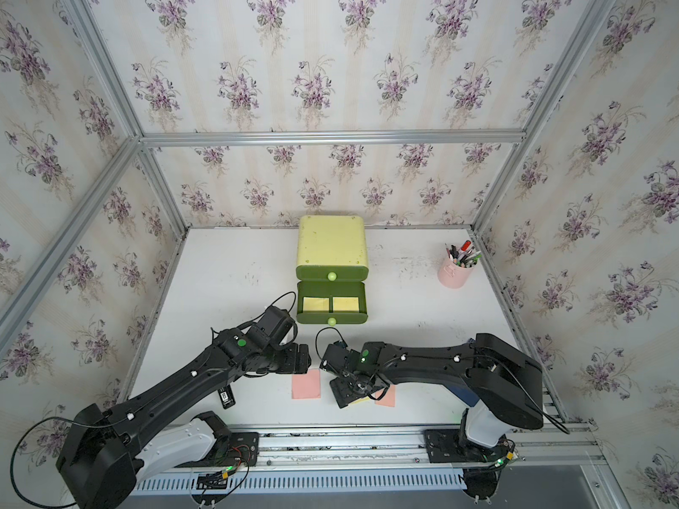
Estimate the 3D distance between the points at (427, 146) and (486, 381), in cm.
81.5
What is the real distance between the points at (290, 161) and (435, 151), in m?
0.489
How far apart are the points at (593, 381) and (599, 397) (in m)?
0.036
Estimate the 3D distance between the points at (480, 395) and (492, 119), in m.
0.852
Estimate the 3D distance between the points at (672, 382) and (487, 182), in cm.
73.0
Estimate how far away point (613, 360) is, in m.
0.735
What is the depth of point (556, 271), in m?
0.902
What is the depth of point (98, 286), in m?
0.814
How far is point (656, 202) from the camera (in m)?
0.653
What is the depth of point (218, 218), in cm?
122.7
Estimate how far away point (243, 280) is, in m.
1.077
